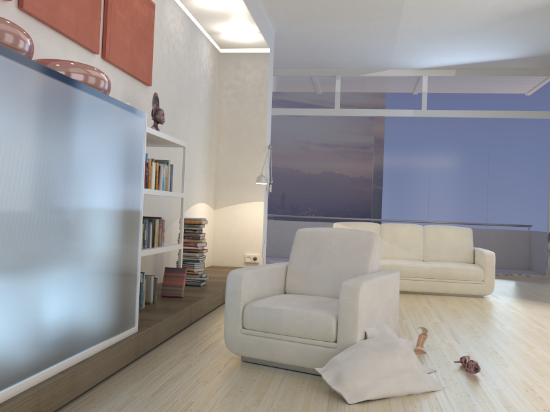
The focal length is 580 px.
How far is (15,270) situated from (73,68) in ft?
4.06

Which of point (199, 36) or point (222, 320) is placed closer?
point (222, 320)

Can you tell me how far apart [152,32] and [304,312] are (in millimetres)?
3318

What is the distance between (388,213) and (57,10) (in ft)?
24.8

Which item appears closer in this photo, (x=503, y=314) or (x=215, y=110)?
(x=503, y=314)

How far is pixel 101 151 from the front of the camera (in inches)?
121

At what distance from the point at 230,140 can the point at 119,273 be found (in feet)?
16.2

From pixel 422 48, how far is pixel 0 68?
305 inches

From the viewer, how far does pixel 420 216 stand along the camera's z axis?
1024 cm

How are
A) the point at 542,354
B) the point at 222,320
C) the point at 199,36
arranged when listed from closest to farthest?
1. the point at 542,354
2. the point at 222,320
3. the point at 199,36

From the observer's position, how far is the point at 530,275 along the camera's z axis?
9.92 metres

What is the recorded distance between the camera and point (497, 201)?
395 inches

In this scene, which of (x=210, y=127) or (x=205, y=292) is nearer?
(x=205, y=292)

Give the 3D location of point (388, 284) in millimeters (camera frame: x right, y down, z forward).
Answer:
(735, 513, 3754)

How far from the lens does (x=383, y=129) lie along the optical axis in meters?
10.4

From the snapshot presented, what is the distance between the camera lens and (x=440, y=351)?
415 cm

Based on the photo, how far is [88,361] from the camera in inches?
117

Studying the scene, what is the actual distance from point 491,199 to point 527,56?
246 centimetres

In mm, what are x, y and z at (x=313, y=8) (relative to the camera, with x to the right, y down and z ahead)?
(493, -2537, 7372)

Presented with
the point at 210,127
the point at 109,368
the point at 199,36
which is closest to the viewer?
the point at 109,368

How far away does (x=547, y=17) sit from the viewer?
289 inches

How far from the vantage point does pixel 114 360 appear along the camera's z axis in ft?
10.7

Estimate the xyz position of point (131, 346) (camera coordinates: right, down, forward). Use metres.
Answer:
(-0.87, 0.85, 3.52)
